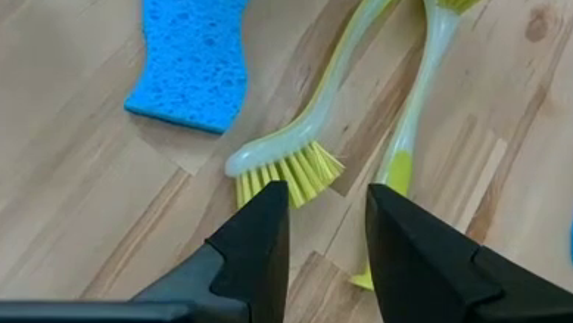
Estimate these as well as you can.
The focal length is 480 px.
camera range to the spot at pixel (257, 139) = 29.1 cm
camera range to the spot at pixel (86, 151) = 28.5 cm
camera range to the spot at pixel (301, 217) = 31.3 cm
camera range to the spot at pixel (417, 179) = 34.0 cm
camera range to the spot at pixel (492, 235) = 34.8 cm
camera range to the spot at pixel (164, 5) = 29.3 cm
